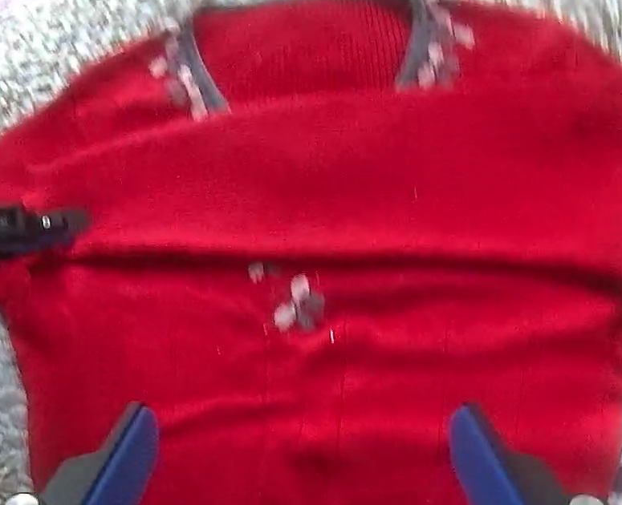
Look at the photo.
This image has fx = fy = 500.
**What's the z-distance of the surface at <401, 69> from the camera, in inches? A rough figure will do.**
~12 in.

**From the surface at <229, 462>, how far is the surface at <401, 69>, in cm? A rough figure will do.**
~28 cm.

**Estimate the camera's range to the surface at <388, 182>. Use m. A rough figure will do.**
~0.30 m.

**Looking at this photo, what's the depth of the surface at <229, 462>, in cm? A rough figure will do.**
~28 cm.

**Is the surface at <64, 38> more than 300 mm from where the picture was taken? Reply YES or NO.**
YES.

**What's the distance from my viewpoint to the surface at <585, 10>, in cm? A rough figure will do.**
~29 cm.

